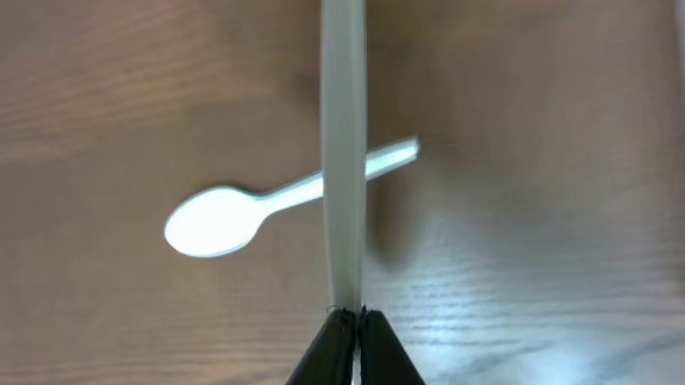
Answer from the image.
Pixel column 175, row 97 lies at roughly 26 centimeters from the camera.
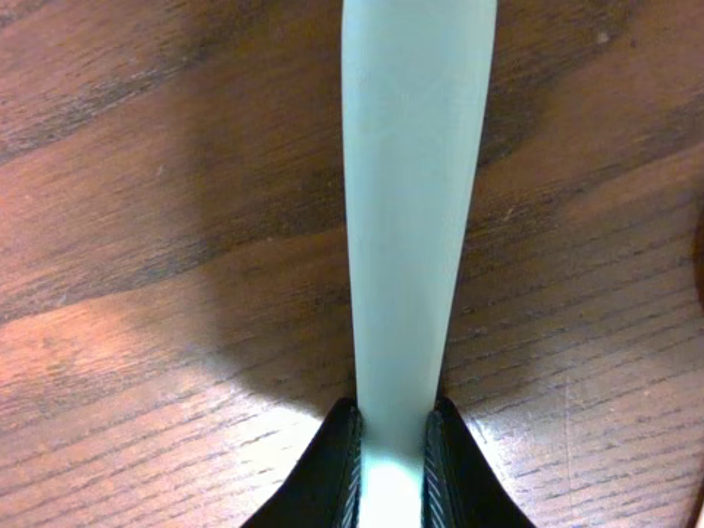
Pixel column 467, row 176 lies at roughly 8 centimeters from the camera.
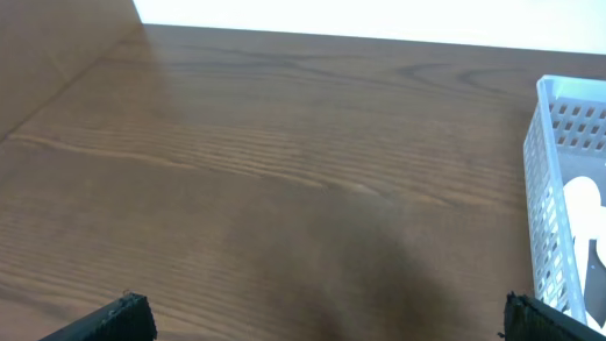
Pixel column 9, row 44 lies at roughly 53 centimeters from the camera.
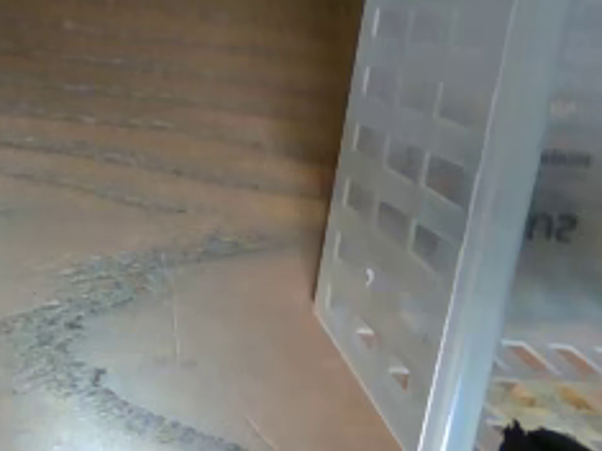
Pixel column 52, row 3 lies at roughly 18 centimeters from the camera.
